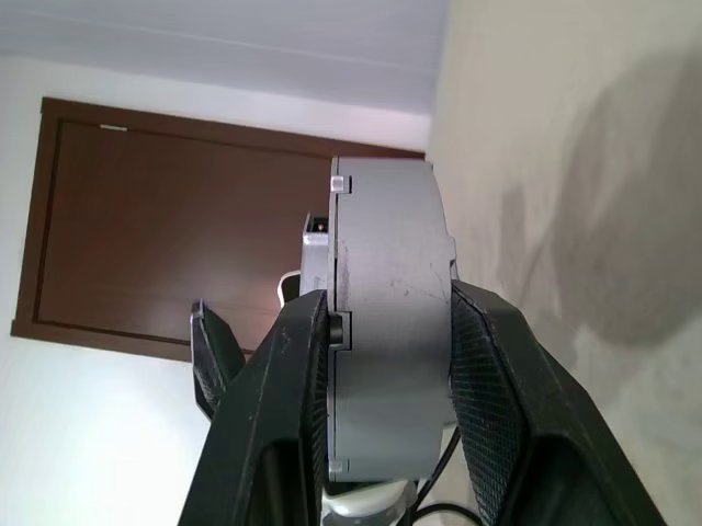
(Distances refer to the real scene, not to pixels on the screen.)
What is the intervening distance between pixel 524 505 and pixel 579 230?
15.0cm

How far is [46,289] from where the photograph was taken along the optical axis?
1256 millimetres

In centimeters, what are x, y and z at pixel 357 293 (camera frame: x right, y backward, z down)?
(0.2, -9.3, 0.6)

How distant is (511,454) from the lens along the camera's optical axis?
0.06m

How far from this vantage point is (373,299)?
0.09 m

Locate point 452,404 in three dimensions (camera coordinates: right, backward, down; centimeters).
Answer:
(2.4, -9.8, 3.2)

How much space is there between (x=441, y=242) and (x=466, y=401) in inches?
1.38

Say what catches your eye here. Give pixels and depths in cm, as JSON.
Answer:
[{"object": "grey motor housing", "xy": [389, 318], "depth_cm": 9.2}]

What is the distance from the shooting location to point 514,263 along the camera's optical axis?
0.824 feet

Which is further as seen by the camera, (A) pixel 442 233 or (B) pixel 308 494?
(A) pixel 442 233

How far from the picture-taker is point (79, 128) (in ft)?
3.93

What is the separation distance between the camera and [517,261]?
248 mm

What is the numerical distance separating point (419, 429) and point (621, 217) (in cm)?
11.6

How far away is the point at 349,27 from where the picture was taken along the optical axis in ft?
2.89

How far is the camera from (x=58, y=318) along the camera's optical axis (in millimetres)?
1263

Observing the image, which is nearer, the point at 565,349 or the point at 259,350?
the point at 259,350

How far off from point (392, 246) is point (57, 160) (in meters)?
1.42

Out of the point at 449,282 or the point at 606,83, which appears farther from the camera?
the point at 606,83
